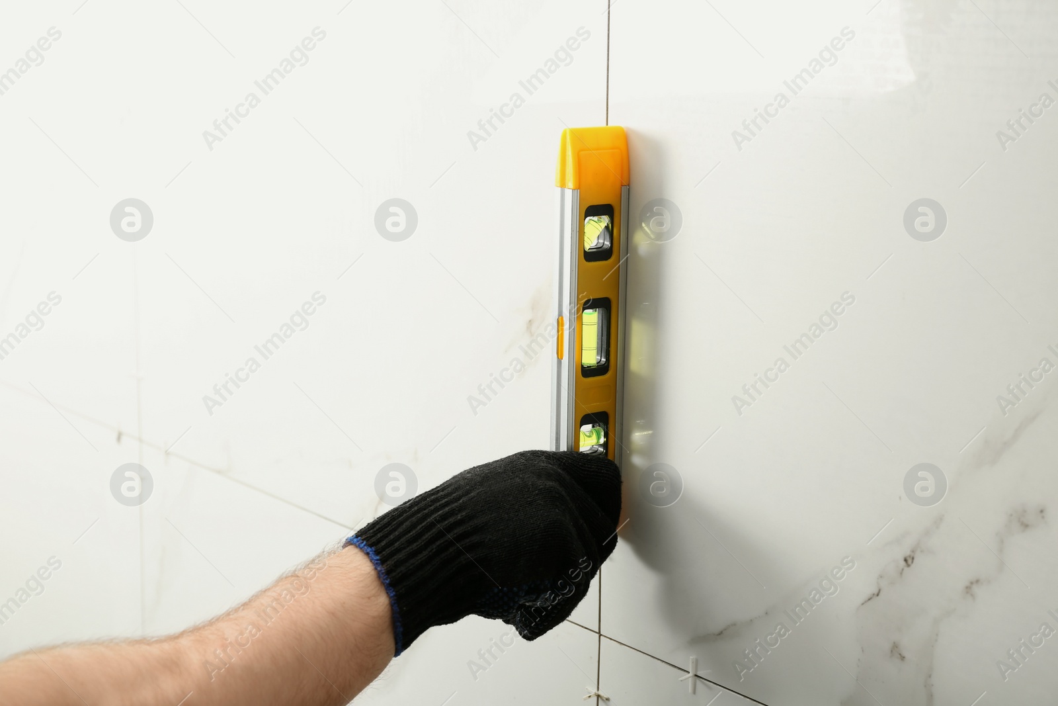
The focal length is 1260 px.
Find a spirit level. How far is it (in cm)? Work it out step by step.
Position in the image: (590, 291)
Edge pixels: (586, 450), (596, 129)
Apparent size = sqrt((596 - 586)^2 + (450 - 129)^2) = 321 px
True size ≈ 17.4 cm
Distance from the camera = focal length * true size / apparent size = 1260 * 17.4 / 321 = 68.3 cm
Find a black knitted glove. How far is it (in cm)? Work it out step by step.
Position in the image: (498, 542)
Edge pixels: (382, 582), (619, 499)
Apparent size = sqrt((619 - 382)^2 + (582 - 499)^2) = 251 px
True size ≈ 12.7 cm
Distance from the camera = focal length * true size / apparent size = 1260 * 12.7 / 251 = 63.8 cm
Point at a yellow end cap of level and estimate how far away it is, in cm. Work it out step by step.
Position in the image: (592, 155)
Edge pixels: (555, 169), (627, 144)
Apparent size = sqrt((627 - 555)^2 + (169 - 144)^2) = 76 px
True size ≈ 4.0 cm
Distance from the camera = focal length * true size / apparent size = 1260 * 4.0 / 76 = 66.3 cm
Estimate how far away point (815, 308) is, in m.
0.619
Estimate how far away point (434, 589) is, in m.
0.629
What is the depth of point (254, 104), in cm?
88.7
